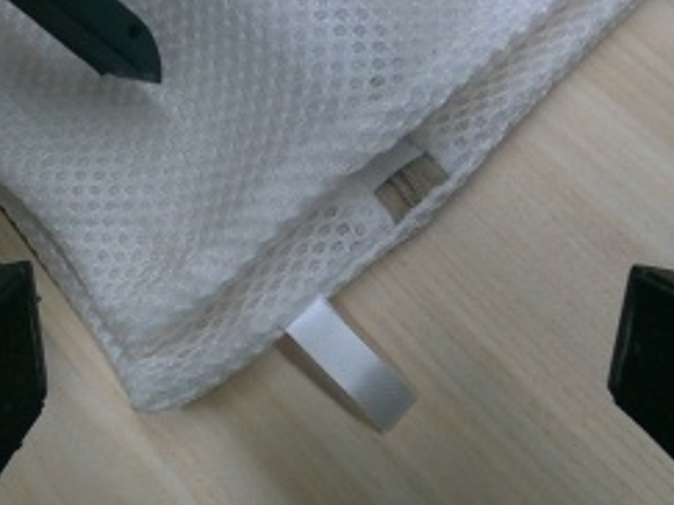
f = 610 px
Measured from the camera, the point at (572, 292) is 135 mm away.
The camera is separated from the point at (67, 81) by 142 mm.
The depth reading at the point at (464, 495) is 128 mm.
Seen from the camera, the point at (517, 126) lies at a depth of 144 mm.
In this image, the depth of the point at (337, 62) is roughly 129 mm.
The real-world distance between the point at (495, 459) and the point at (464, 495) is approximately 10 mm.
